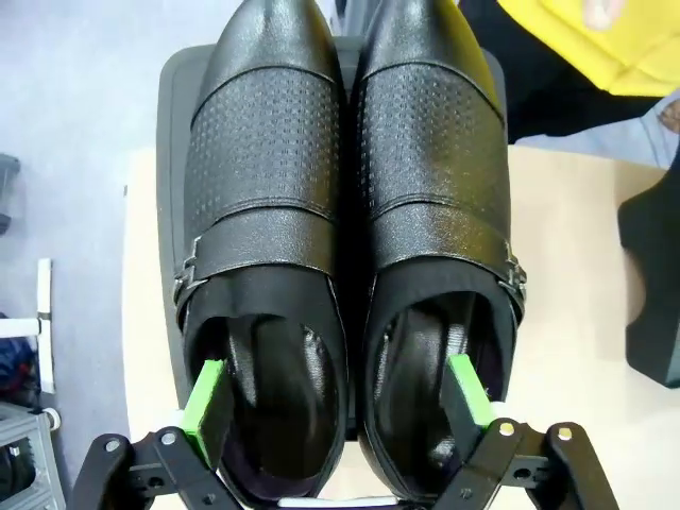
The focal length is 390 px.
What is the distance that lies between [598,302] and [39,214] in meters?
1.799

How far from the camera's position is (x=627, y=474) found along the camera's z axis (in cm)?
29.2

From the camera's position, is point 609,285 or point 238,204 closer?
point 238,204

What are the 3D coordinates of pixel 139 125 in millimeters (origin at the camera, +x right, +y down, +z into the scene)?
(-777, -526, 1300)

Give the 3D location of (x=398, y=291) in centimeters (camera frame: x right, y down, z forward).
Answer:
(2.0, 1.0, 12.5)

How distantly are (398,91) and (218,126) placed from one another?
7.8 centimetres

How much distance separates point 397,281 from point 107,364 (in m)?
1.447

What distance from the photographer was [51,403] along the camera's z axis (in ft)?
3.868

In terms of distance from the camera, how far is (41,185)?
4.189 feet

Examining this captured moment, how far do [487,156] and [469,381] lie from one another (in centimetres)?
9.2

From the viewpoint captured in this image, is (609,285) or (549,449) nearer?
(549,449)

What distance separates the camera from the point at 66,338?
1215 mm

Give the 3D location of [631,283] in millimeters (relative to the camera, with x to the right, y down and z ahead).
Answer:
(301, 23, 316)

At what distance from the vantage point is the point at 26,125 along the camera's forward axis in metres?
1.303

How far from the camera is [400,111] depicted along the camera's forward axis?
152 millimetres

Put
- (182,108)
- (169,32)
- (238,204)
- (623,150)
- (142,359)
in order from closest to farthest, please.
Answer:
(238,204)
(182,108)
(142,359)
(623,150)
(169,32)

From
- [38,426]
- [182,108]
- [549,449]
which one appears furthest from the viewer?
[38,426]

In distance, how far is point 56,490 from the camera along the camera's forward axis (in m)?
1.008

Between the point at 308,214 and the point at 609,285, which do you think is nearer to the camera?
the point at 308,214

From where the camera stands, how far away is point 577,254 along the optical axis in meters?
0.319

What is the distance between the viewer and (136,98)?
131.2 centimetres

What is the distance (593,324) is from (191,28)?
1713 mm

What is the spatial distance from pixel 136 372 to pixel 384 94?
0.996 ft
